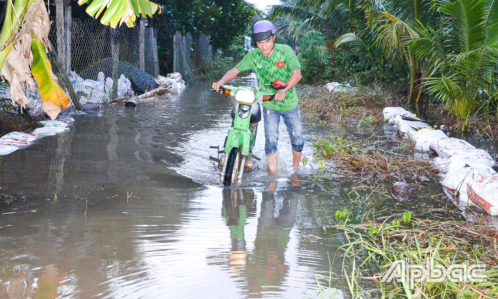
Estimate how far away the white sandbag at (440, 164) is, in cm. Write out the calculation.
Endpoints: (430, 162), (445, 165)
Actual size ≈ 18.9 cm
Apparent size = √((445 − 430)² + (165 − 162)²) = 15 px
Focal length ≈ 420 px
Depth = focal length × actual size / apparent size = 420 × 18.9 / 15 = 529.2 cm
